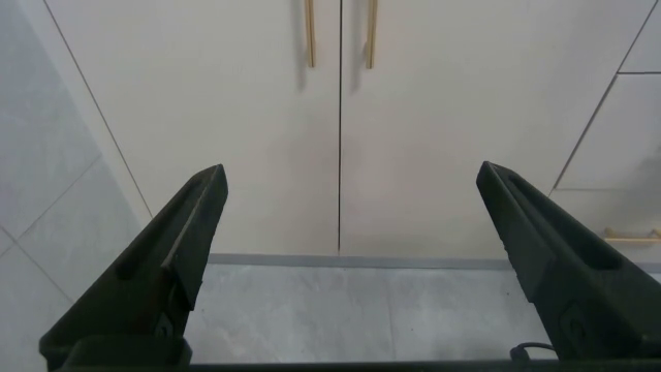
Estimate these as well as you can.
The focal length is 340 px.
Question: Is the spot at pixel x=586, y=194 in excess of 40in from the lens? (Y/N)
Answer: N

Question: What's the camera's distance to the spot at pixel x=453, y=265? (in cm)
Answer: 82.7cm

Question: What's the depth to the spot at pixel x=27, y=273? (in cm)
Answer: 45.4cm

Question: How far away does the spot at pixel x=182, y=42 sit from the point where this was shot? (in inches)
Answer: 17.5in

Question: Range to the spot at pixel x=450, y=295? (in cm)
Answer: 78.4cm

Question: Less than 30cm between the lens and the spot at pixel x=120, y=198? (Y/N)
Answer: N

